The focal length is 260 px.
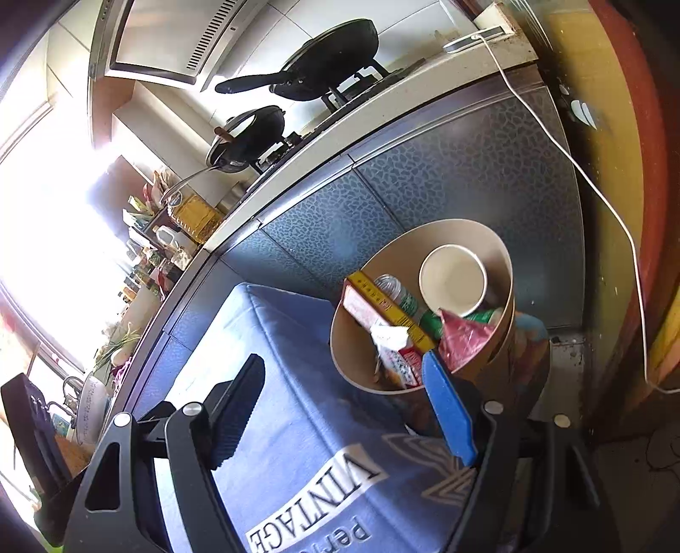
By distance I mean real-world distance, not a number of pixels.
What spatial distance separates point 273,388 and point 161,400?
84.1 centimetres

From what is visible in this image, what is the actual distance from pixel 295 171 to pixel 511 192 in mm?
402

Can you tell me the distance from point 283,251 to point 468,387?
2.387 feet

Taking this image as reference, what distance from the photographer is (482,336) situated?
188 millimetres

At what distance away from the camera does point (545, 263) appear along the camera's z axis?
41.1cm

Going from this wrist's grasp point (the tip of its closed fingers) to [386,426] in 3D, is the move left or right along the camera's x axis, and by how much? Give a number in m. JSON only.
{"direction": "right", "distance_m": 0.035}

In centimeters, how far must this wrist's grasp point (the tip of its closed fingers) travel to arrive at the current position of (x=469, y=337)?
12.1

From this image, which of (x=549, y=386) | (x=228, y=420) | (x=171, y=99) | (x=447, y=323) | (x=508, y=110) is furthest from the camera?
(x=171, y=99)

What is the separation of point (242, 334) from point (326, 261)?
40.9 centimetres

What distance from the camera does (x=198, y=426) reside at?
0.218 ft

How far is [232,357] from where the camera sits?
0.338m

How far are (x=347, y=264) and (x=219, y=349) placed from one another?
0.408 meters

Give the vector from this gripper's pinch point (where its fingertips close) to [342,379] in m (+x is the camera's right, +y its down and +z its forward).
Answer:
(-0.001, 0.056, 0.138)

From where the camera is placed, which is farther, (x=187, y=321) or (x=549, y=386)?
(x=187, y=321)

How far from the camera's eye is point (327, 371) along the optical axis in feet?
0.886

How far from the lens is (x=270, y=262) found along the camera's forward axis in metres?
0.852

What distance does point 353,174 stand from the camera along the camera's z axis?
45.4 cm

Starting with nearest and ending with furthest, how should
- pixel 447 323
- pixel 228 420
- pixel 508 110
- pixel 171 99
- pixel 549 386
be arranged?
pixel 228 420 < pixel 447 323 < pixel 508 110 < pixel 549 386 < pixel 171 99

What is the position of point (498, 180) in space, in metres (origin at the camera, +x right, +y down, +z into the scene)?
(0.250, -0.179, 0.339)

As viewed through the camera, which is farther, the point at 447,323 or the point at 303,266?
the point at 303,266

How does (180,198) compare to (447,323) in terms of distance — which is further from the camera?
(180,198)

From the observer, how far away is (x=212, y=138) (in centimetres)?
104.0

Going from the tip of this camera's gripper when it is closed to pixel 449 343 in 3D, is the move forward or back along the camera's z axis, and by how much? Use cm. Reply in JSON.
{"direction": "forward", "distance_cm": 8.0}

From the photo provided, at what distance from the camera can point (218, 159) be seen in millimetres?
678

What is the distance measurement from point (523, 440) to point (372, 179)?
462 millimetres

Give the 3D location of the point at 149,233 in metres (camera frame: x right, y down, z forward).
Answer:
(-1.000, -0.302, 1.060)

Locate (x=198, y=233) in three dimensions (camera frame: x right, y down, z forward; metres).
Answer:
(-0.693, -0.278, 1.100)
